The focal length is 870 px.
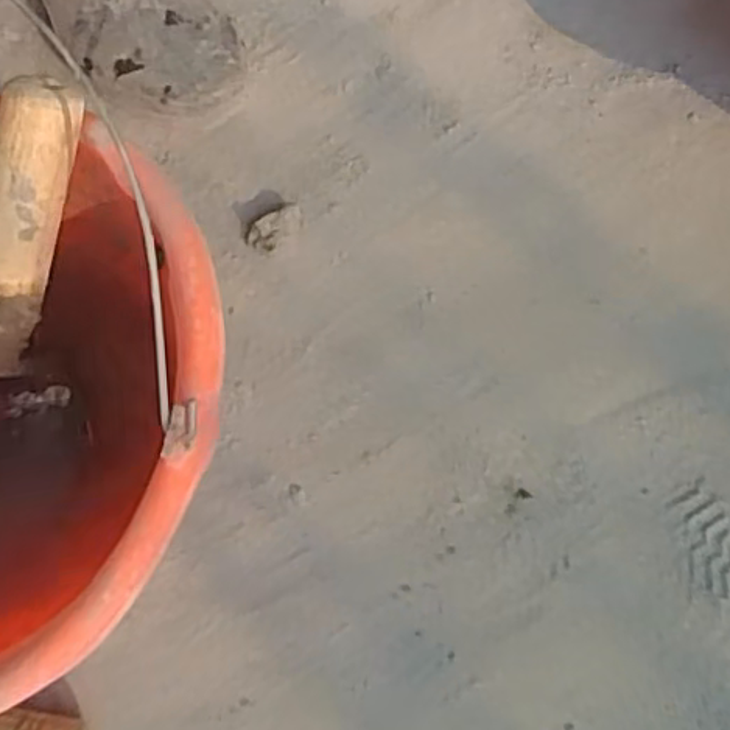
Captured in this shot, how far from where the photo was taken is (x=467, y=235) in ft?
1.79

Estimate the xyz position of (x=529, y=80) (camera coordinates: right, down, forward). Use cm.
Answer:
(11.5, -19.8, 57.8)

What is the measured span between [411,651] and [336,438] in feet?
0.38

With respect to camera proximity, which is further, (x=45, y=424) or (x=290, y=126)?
(x=290, y=126)

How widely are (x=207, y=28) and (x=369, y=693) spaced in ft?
1.29

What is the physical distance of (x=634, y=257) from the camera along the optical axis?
1.795ft

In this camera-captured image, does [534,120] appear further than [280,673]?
Yes

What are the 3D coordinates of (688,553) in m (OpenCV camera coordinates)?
(0.179, 0.100, 0.506)

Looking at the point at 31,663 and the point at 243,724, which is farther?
the point at 243,724

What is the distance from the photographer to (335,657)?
486 mm

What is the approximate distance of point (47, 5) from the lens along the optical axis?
53.3 cm

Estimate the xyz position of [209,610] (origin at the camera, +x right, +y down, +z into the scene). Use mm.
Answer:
(-82, 125, 487)

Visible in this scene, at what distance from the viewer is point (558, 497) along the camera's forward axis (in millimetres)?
508

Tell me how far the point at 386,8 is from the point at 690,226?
255 millimetres

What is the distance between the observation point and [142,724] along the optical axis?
47.5 cm

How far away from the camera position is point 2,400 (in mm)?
428

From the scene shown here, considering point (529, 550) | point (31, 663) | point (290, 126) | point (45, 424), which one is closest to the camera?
point (31, 663)

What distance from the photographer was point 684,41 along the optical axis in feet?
1.95

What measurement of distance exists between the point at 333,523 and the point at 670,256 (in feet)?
0.86

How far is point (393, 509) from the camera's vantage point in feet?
1.65

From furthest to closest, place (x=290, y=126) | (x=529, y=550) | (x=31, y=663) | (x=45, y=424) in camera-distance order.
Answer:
(x=290, y=126) > (x=529, y=550) > (x=45, y=424) > (x=31, y=663)

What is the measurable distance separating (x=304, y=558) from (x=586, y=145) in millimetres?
316

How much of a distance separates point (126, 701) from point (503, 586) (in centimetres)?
20.2
